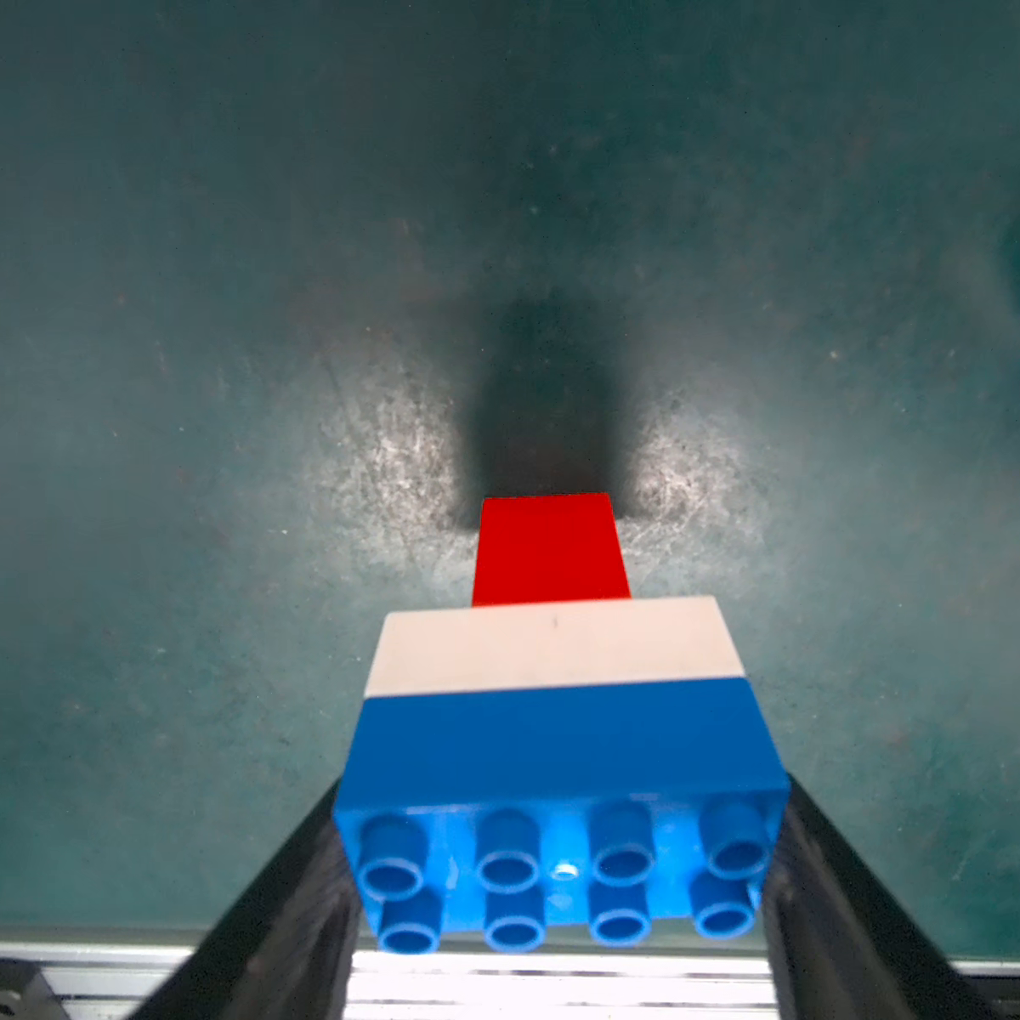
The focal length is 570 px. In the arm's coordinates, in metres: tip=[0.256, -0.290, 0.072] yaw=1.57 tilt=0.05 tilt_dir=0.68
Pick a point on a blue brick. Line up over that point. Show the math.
Blue brick: pixel (628, 770)
Spot straight below the gripper: (558, 821)
Gap right in the image ~ 0.009 m
Gap up in the image ~ 0.023 m
Image right, in the arm's axes = (cos(yaw), sin(yaw)) = (cos(1.57), sin(1.57)) = (0.001, 1.000)
Image up, in the arm's axes = (-sin(yaw), cos(yaw)) = (-1.000, 0.001)
Move = gap right * image right + gap up * image up = 0.009 * (0.001, 1.000) + 0.023 * (-1.000, 0.001) = (-0.023, 0.009) m
Goal = tip + move = (0.256, -0.290) + (-0.023, 0.009) = (0.233, -0.281) m
Distance to move = sqrt((-0.023)**2 + 0.009**2) = 0.025 m
Lined up already (within 0.02 m)? 0.025 >= 0.02, so no
